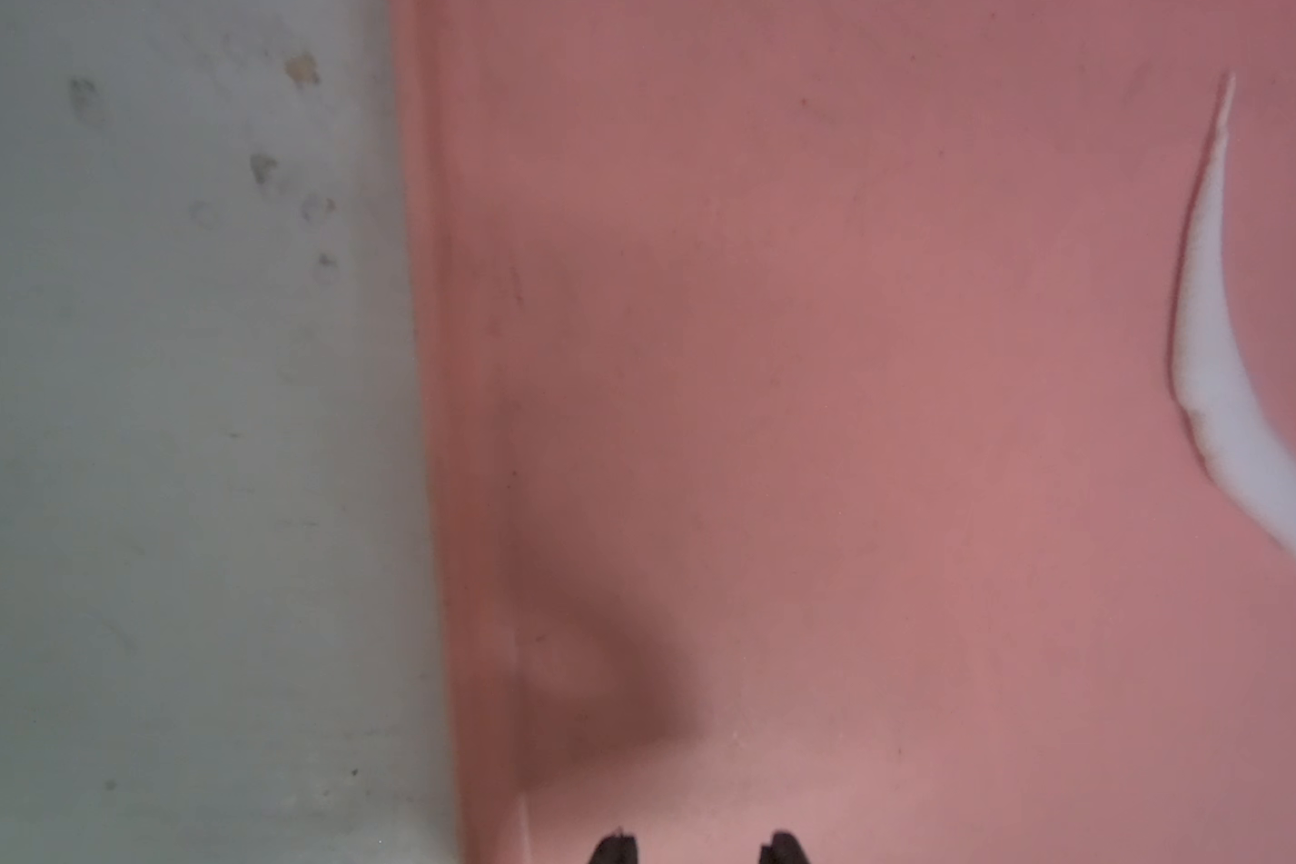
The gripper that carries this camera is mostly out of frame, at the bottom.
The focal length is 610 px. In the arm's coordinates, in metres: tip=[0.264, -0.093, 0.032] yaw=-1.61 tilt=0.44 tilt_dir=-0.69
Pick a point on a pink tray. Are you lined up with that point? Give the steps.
Pink tray: pixel (860, 586)
Spot straight below the gripper: (672, 780)
Error right in the image ≈ 0.038 m
Error up in the image ≈ 0.035 m
Image right, in the arm's axes = (cos(yaw), sin(yaw)) = (cos(-1.61), sin(-1.61)) = (-0.039, -0.999)
Image up, in the arm's axes = (-sin(yaw), cos(yaw)) = (0.999, -0.039)
Move = error right * image right + error up * image up = 0.038 * (-0.039, -0.999) + 0.035 * (0.999, -0.039) = (0.033, -0.039) m
Goal = tip + move = (0.264, -0.093) + (0.033, -0.039) = (0.297, -0.132) m
Length of the move = sqrt(0.033^2 + (-0.039)^2) = 0.051 m
Lined up (within 0.02 m)? 0.051 >= 0.02, so no
